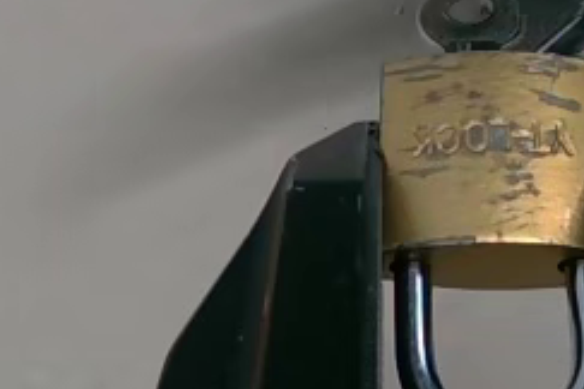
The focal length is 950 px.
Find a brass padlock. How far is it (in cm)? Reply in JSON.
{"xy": [491, 133], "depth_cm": 9.3}
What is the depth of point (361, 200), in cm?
8.1
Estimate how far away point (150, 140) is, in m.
0.23
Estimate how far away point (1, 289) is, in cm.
18.7
